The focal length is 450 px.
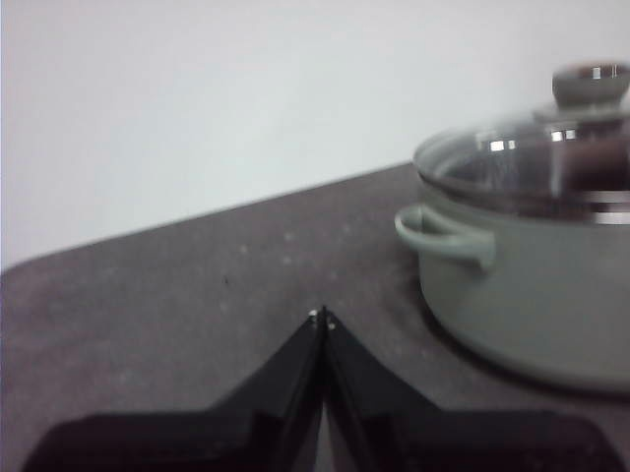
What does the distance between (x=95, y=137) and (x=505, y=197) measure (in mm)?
634

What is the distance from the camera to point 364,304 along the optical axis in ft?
1.431

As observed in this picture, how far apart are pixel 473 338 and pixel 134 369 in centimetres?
29.5

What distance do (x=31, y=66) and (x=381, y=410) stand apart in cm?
74.2

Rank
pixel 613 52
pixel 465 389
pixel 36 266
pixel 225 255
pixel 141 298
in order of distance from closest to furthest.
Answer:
pixel 465 389 < pixel 141 298 < pixel 225 255 < pixel 36 266 < pixel 613 52

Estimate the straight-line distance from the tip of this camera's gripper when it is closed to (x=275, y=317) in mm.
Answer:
319

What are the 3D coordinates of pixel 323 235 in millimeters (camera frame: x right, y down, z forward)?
(1, -1, 601)

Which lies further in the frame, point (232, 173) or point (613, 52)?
point (613, 52)

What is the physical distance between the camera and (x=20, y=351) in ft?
1.528

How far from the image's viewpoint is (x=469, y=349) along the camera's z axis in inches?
13.88

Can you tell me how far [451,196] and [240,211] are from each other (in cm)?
51.1

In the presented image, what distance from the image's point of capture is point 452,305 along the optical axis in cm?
31.7

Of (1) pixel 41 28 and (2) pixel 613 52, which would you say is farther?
(2) pixel 613 52

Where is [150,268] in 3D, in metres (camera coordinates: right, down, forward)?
(-0.230, 0.043, 0.598)

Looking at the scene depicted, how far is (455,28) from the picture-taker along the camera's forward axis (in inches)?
30.37

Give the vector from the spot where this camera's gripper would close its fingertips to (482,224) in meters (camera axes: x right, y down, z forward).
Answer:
(0.096, -0.034, 0.135)

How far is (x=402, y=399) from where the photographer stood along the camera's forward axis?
8.2 cm

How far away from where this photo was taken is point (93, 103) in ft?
2.185

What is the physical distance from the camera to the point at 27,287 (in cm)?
61.3

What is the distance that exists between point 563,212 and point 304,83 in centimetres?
57.9

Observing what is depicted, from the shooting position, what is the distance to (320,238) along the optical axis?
1.955 ft

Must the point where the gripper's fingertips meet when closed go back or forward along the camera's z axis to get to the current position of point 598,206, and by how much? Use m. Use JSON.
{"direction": "forward", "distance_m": 0.092}

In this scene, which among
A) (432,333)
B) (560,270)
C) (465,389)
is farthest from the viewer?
(432,333)

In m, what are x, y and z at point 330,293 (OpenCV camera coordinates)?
(0.008, 0.060, 0.467)

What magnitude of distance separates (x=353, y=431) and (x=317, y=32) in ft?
2.395

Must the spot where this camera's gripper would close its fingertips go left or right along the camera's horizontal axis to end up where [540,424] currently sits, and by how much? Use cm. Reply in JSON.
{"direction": "right", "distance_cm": 2.7}

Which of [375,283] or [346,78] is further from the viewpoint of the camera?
[346,78]
